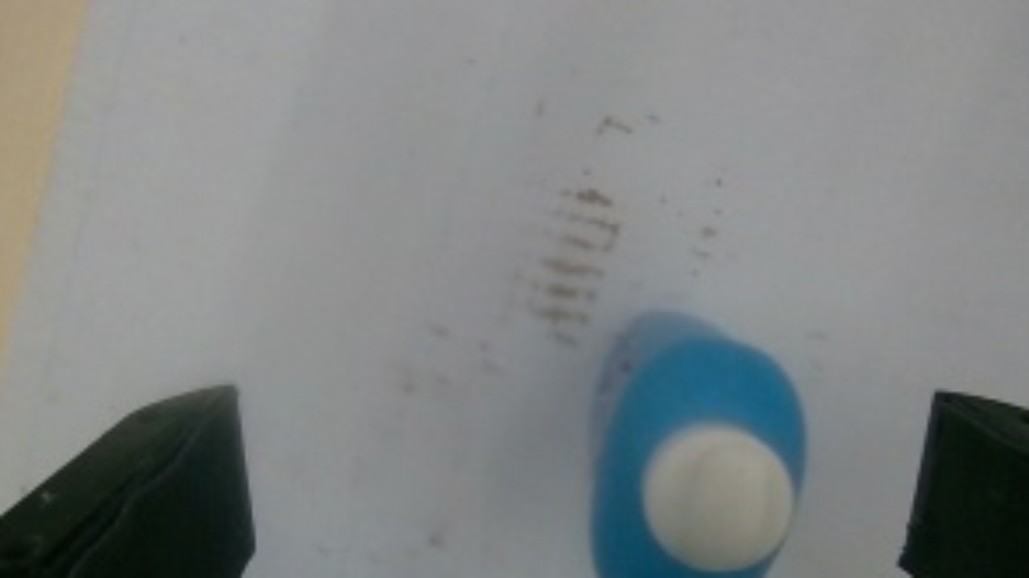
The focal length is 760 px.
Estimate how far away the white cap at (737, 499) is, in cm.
16.7
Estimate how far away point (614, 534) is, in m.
0.19
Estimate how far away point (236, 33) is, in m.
0.36
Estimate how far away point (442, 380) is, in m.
0.36
